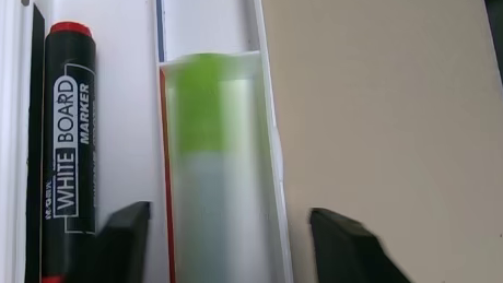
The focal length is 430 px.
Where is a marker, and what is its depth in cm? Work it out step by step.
Position in the image: (70, 46)
Edges: (43, 174), (96, 174)
Size in the image = 96 − 43 = 53 px
Physical size ≈ 1.7 cm
Depth = focal length × physical size ÷ size in the image = 430 × 1.7 ÷ 53 = 13.8 cm
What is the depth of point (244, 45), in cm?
16.6
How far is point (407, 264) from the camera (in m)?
0.143
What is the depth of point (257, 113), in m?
0.158
